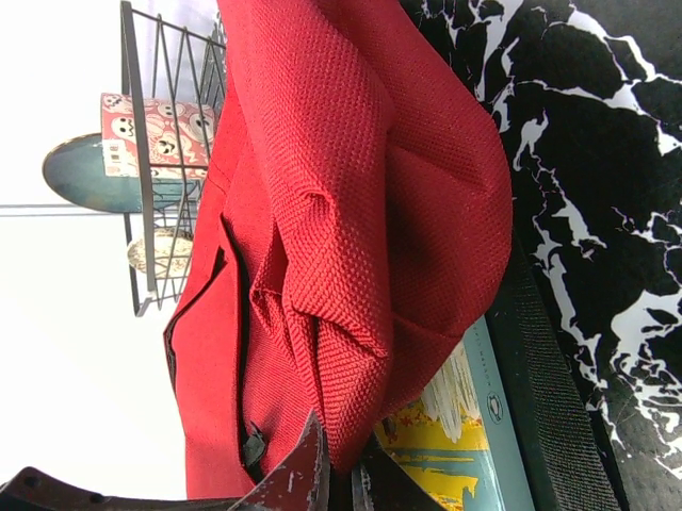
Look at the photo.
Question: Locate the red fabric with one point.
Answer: (352,351)

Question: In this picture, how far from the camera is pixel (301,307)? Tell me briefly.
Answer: Roughly 8.8 cm from the viewpoint.

